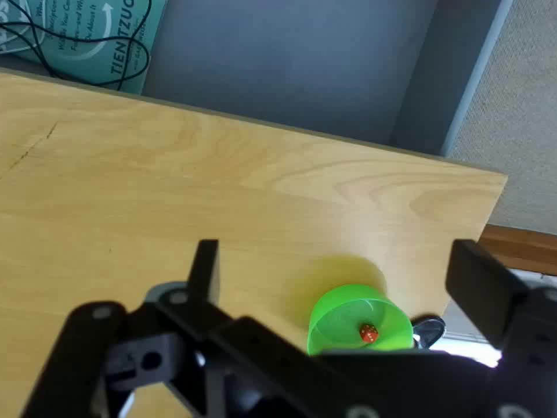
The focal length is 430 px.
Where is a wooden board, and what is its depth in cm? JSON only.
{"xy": [535, 251], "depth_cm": 141.0}
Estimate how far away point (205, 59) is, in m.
0.598
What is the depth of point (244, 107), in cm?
63.3
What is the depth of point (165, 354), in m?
0.114
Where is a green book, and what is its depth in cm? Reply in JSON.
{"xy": [89, 19], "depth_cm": 54.9}
